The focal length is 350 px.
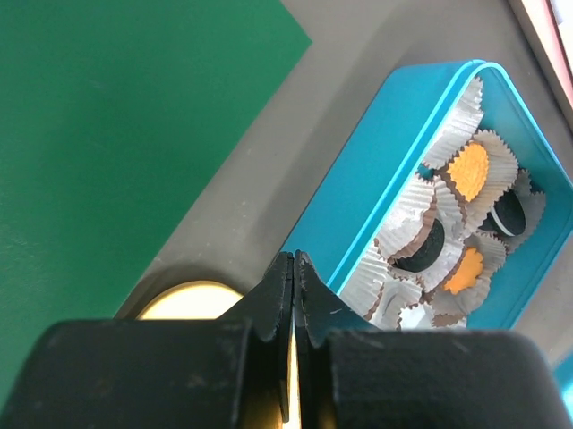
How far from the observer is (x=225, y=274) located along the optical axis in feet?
0.682

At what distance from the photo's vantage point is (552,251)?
0.271 meters

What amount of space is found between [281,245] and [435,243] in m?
0.120

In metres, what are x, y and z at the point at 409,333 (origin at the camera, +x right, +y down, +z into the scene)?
(0.011, 0.011, 0.033)

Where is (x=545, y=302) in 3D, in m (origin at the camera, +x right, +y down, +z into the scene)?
(0.307, 0.106, 0.417)

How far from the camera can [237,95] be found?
0.545 feet

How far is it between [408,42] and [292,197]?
4.81 inches

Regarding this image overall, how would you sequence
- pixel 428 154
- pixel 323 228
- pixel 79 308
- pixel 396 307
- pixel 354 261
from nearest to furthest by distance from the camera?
pixel 79 308, pixel 354 261, pixel 323 228, pixel 428 154, pixel 396 307

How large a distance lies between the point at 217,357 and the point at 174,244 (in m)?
0.166

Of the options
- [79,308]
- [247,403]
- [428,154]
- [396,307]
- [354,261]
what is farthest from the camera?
[396,307]

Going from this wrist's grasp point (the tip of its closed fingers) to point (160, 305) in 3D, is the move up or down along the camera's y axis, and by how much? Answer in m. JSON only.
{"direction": "down", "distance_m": 0.028}

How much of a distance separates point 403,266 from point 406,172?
0.316 ft

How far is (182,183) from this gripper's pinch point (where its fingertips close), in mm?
60

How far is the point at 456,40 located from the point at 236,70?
0.533ft

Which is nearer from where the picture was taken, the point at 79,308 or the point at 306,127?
the point at 79,308

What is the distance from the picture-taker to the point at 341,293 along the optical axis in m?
0.239

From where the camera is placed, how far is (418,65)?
20.7cm

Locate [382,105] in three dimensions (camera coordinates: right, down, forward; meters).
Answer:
(0.055, -0.066, 0.210)

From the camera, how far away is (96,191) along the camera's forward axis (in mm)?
137

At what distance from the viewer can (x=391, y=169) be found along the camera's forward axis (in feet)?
0.589

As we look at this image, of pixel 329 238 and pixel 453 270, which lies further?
pixel 453 270

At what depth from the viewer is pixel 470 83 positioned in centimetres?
19.7

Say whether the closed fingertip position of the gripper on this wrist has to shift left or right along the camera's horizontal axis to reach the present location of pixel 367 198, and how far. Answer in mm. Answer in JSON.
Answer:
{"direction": "right", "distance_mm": 39}

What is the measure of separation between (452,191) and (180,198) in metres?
0.181

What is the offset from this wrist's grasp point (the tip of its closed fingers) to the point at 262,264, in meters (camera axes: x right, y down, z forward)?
(-0.019, 0.012, 0.069)

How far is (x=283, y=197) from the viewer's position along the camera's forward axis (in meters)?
0.211

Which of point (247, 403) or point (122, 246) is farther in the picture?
point (122, 246)
